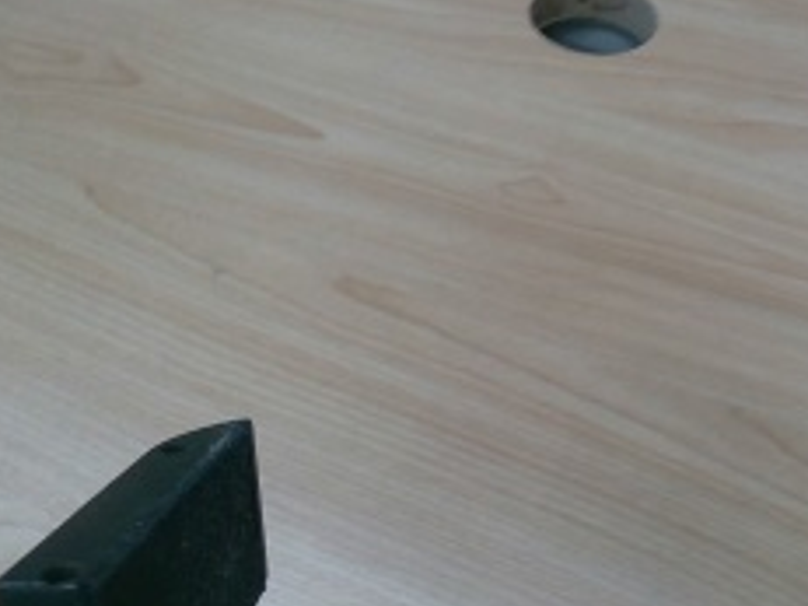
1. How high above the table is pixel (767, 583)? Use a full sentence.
Measured up from the table, pixel (767, 583) is at 0mm.
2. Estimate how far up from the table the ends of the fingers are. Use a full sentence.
The fingertips are 75mm off the table.
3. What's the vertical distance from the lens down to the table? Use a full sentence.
The camera is 175mm above the table.
